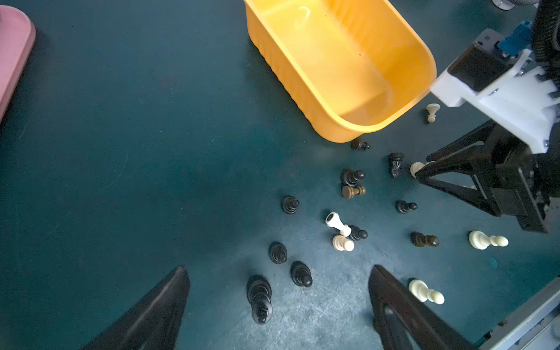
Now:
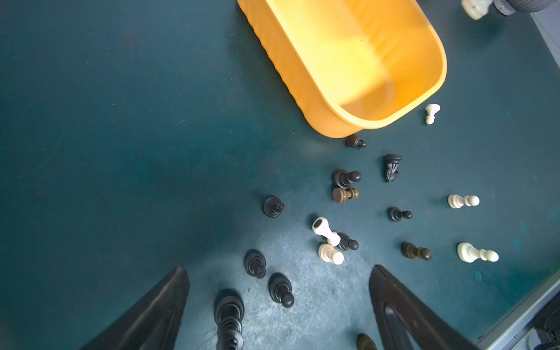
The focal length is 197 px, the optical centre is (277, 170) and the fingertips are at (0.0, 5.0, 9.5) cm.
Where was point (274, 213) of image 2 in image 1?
[292, 210]
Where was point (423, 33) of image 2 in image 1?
[411, 42]
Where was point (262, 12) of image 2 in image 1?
[269, 43]
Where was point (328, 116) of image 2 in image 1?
[331, 125]
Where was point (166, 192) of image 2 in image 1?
[204, 197]
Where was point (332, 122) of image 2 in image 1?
[335, 129]
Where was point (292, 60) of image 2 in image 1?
[296, 80]
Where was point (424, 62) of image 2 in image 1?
[416, 67]
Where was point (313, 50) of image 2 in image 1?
[316, 69]
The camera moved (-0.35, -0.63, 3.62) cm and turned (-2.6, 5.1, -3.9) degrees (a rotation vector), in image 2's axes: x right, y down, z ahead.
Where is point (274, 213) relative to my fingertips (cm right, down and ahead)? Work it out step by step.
In image 1: (292, 210)
Lens distortion: small
Without the rotation = (292, 210) rotated by (2.6, -5.1, 3.9) degrees = (272, 201)
Disparity in y = 201 - 213 = -12 px
Pixels from centre = 201 - 170 = 31 px
Depth = (focal length * move down - pixels from centre * move ahead) / disparity = (197 * (-0.63) - 31 * 3.62) / (-12) = (-124.11 - 112.22) / (-12) = -236.33 / (-12) = 19.7 cm
Right of the camera: about -0.3 cm
Down from the camera: about 4.1 cm
From the fingertips = (right, down, depth) - fingertips = (-0.3, 4.1, 19.7) - (0.0, 5.0, 9.5) = (-0.3, -0.9, 10.2) cm
Is that point where the fingertips would close? no
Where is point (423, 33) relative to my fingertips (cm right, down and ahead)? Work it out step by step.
In image 1: (411, 42)
Lens distortion: small
Without the rotation = (411, 42) rotated by (2.6, -5.1, 3.9) degrees = (398, 45)
Disparity in x = 398 - 423 = -25 px
Pixels from centre = 398 - 277 = 121 px
Depth = (focal length * move right - pixels from centre * move ahead) / disparity = (197 * (-0.35) - 121 * 3.62) / (-25) = (-68.95 - 438.02) / (-25) = -506.97 / (-25) = 20.3 cm
Right of the camera: about 15.2 cm
Down from the camera: about -13.2 cm
From the fingertips = (right, down, depth) - fingertips = (15.2, -13.2, 20.3) - (0.0, 5.0, 9.5) = (15.2, -18.2, 10.8) cm
Is that point where the fingertips would close? no
